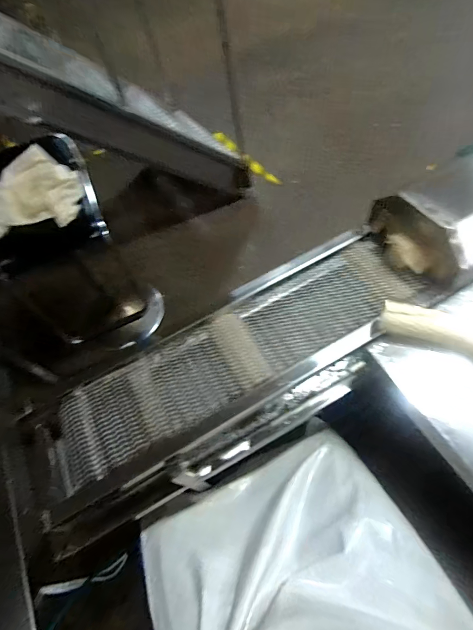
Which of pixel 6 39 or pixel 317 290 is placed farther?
pixel 6 39

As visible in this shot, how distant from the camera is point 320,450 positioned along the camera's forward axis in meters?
0.654

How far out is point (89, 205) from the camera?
110.7 cm

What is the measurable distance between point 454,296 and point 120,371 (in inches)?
23.08

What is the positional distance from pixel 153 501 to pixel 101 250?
1000 millimetres

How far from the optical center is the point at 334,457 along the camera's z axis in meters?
0.633

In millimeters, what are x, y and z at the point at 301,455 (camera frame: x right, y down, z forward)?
(123, 267, 661)

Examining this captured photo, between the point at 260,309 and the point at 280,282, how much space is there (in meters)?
0.074

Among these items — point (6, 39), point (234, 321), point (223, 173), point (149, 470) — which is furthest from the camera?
point (223, 173)

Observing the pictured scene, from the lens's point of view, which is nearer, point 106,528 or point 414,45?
point 106,528

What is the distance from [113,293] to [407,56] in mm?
2263

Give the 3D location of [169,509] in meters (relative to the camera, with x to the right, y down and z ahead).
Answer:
(-0.126, 0.366, 0.652)

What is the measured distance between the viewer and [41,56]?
5.031ft

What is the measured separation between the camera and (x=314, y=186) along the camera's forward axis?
2.167m

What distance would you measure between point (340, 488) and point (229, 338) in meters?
0.313

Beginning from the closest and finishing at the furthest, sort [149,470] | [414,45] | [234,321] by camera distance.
[149,470] < [234,321] < [414,45]

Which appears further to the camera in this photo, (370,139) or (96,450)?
(370,139)

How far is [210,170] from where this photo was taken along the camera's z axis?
1852 mm

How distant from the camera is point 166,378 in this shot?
591 mm

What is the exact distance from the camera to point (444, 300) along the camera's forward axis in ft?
1.885

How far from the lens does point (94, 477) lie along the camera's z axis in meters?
0.528

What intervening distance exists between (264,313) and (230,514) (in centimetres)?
36.5

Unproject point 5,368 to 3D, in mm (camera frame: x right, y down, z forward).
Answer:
(-703, 164, 1056)
